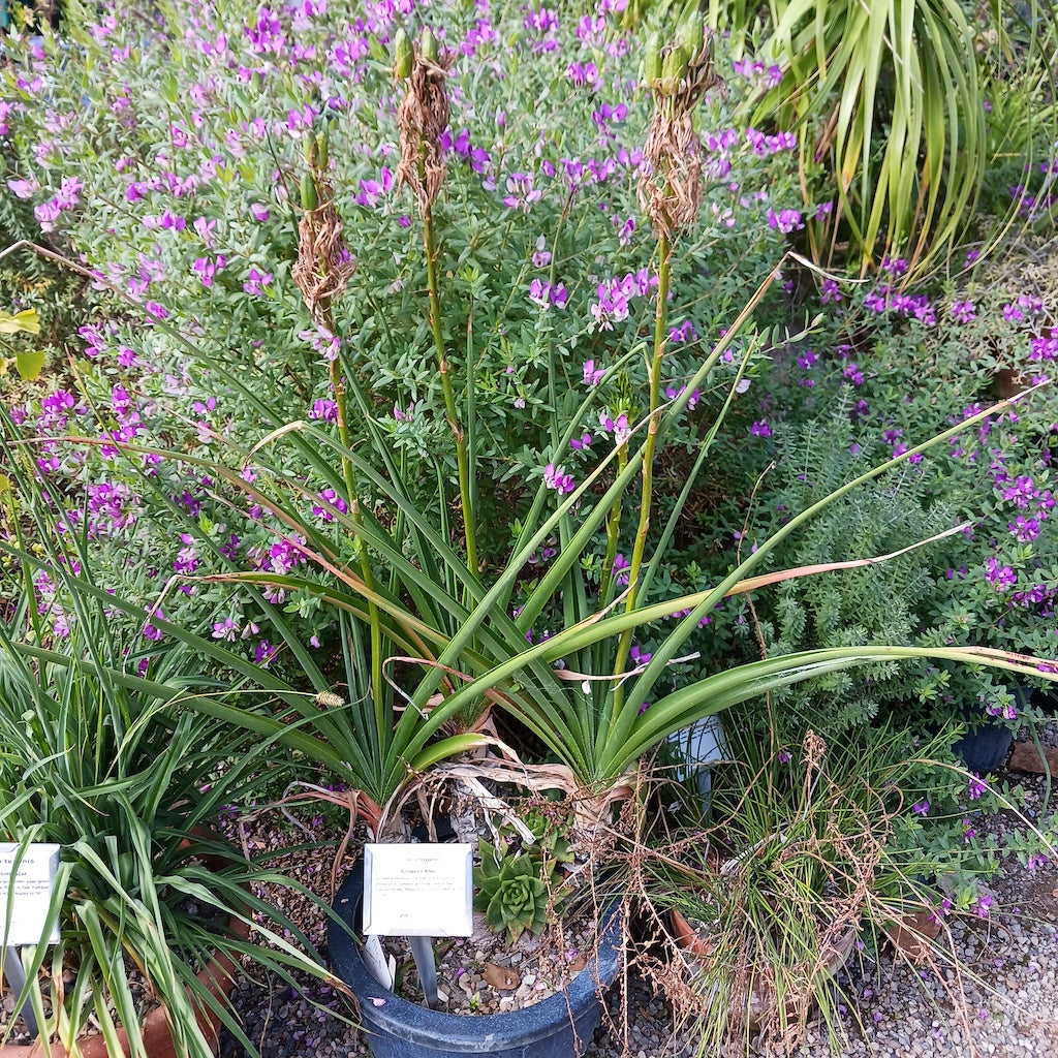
the brown dried flower stalk @ (675,148) camera distance: 106.6 centimetres
distance from camera to the plant stem @ (648,460): 124.6 centimetres
true length of the brown dried flower stalk @ (675,148): 17.1 centimetres
the pot rim @ (465,1024)_width: 30.4 centimetres
approx. length of the dried flower spike @ (425,121): 16.0 centimetres
